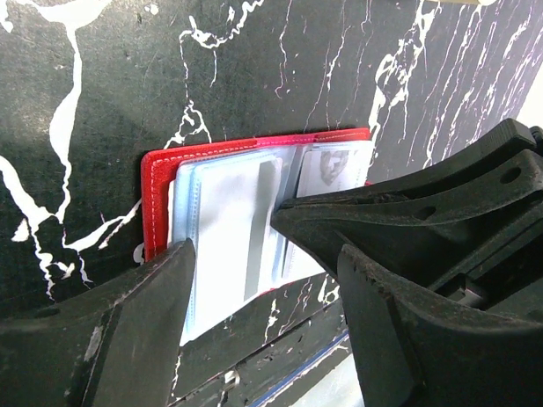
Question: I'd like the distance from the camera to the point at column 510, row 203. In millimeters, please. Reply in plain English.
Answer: Estimated at 120 mm.

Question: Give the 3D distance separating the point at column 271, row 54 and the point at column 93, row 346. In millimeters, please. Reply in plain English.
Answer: Estimated: 132 mm.

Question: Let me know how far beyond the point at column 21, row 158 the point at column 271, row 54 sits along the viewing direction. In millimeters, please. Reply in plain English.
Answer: 52 mm, approximately.

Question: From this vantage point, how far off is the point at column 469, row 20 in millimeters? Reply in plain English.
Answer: Close to 292 mm.

